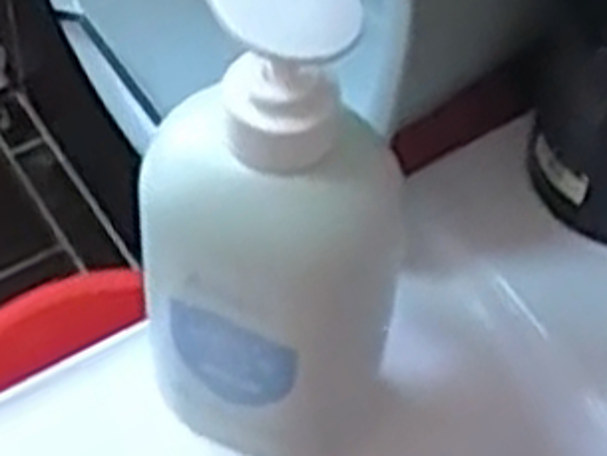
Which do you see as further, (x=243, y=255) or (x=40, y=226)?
(x=40, y=226)

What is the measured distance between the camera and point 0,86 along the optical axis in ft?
6.099

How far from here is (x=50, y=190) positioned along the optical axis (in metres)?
1.720

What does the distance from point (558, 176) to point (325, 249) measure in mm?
159

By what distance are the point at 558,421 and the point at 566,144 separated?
0.379 feet

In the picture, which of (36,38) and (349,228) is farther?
(36,38)

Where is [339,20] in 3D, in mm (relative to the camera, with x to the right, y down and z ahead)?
(10, -58, 409)

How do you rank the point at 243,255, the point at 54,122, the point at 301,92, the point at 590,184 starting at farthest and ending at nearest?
1. the point at 54,122
2. the point at 590,184
3. the point at 243,255
4. the point at 301,92

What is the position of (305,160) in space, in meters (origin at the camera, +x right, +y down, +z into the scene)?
(0.001, -0.021, 0.444)

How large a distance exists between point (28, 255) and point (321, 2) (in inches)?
49.96

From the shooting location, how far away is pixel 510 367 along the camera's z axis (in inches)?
23.75

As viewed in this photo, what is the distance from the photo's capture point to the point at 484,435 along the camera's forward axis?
1.984 ft

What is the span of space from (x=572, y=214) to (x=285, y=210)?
0.190 m

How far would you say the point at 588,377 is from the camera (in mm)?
608

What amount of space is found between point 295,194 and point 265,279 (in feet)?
0.121

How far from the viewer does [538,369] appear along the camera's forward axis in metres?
0.605

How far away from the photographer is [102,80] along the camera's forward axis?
2.630ft

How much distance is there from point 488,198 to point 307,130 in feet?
0.690

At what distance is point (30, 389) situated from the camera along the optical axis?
1.911 ft

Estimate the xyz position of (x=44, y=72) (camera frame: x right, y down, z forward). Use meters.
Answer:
(-0.329, -0.198, 1.834)

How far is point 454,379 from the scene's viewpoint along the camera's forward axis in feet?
1.964

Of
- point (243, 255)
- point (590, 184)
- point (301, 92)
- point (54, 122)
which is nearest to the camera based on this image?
point (301, 92)
